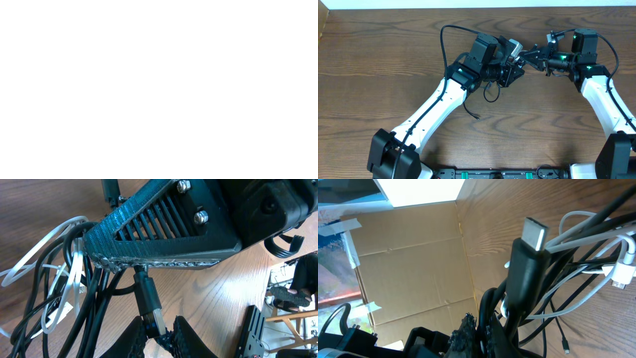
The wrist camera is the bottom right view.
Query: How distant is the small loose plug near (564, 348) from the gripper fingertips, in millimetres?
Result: 343 mm
